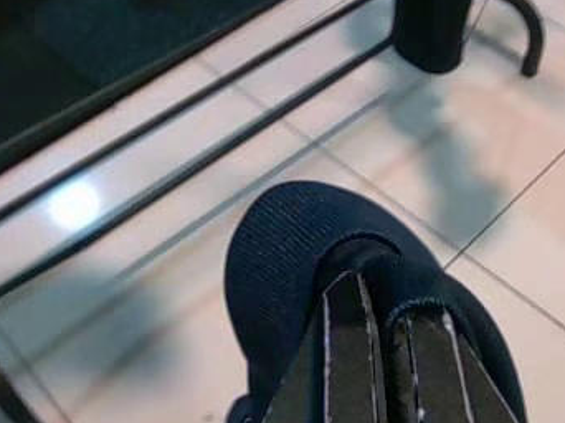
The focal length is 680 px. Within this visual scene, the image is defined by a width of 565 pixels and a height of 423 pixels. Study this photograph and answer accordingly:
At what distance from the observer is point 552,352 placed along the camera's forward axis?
34.01 inches

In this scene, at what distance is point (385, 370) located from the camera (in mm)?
82

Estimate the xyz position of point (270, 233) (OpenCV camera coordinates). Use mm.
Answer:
(-2, 4, 125)

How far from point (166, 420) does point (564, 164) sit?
715mm

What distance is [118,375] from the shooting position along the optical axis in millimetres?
890

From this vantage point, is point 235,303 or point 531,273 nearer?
point 235,303

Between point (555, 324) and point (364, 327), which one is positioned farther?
point (555, 324)

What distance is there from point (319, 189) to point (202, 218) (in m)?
0.903

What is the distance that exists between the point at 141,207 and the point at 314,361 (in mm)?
857

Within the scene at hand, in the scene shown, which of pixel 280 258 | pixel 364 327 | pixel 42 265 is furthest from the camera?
pixel 42 265

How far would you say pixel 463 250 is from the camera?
38.06 inches

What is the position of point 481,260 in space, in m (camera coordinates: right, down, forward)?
(0.289, 0.071, 0.955)

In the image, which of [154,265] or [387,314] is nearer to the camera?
[387,314]

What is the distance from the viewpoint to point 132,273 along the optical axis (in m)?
0.978

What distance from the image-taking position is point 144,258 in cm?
99.1

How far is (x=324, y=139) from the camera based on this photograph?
1.118 meters

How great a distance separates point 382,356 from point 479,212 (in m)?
0.968

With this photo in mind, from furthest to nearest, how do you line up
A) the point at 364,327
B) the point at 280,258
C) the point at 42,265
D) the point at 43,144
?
1. the point at 43,144
2. the point at 42,265
3. the point at 280,258
4. the point at 364,327

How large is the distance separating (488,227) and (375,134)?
0.823 ft

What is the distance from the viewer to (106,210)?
1052 mm

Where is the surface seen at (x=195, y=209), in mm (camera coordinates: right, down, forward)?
(-130, -4, 1040)

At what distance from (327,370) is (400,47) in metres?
0.959

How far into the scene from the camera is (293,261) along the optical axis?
4.61 inches
